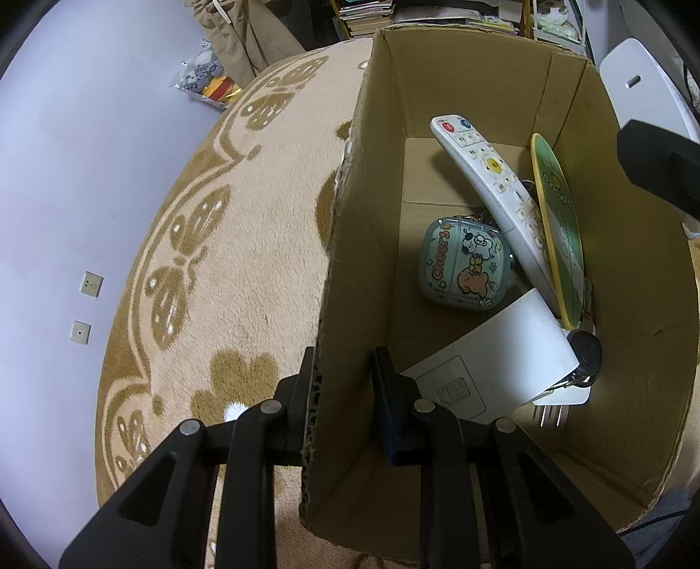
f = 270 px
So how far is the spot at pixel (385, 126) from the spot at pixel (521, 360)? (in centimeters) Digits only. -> 14.0
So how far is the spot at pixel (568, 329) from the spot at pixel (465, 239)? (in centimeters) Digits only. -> 8.0
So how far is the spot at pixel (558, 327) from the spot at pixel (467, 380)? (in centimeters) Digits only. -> 5.6
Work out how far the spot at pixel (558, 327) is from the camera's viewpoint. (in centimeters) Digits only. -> 10.4
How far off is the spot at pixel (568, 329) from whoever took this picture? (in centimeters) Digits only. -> 10.8
